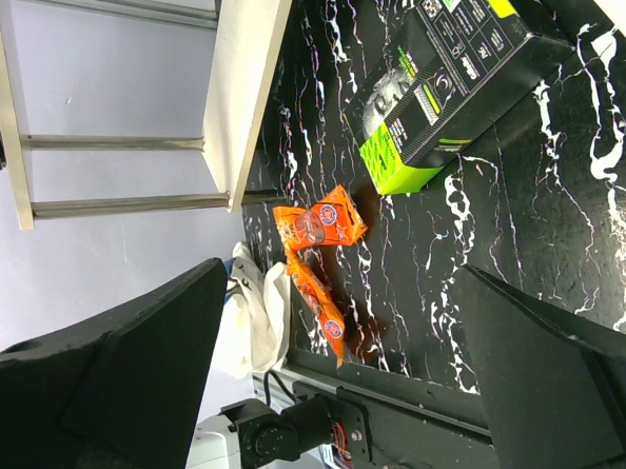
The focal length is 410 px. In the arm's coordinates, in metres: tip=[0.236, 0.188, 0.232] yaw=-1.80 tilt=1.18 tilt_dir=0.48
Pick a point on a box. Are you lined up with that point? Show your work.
Box: pixel (478, 41)
Going straight down, the gripper lands at: (623, 230)
Gap right in the picture ≈ -0.069 m
Gap up in the picture ≈ 0.127 m
Picture right, in the arm's axes = (cos(yaw), sin(yaw)) = (cos(-1.80), sin(-1.80)) = (-0.227, -0.974)
Picture up, in the arm's axes = (-sin(yaw), cos(yaw)) = (0.974, -0.227)
Move = gap right * picture right + gap up * picture up = -0.069 * (-0.227, -0.974) + 0.127 * (0.974, -0.227) = (0.139, 0.038) m
Goal = tip + move = (0.236, 0.188) + (0.139, 0.038) = (0.375, 0.226) m
Length of the move = sqrt(0.139^2 + 0.038^2) = 0.144 m
Lined up (within 0.02 m)? 0.144 >= 0.02, so no
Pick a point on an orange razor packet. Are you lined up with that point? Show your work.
Orange razor packet: pixel (314, 294)
Going straight down, the gripper lands at: (623, 230)
Gap right in the picture ≈ -0.363 m
Gap up in the picture ≈ -0.122 m
Picture right, in the arm's axes = (cos(yaw), sin(yaw)) = (cos(-1.80), sin(-1.80)) = (-0.227, -0.974)
Picture up, in the arm's axes = (-sin(yaw), cos(yaw)) = (0.974, -0.227)
Move = gap right * picture right + gap up * picture up = -0.363 * (-0.227, -0.974) + (-0.122) * (0.974, -0.227) = (-0.036, 0.381) m
Goal = tip + move = (0.236, 0.188) + (-0.036, 0.381) = (0.200, 0.569) m
Length of the move = sqrt((-0.036)^2 + 0.381^2) = 0.383 m
Lined up (within 0.02 m)? 0.383 >= 0.02, so no
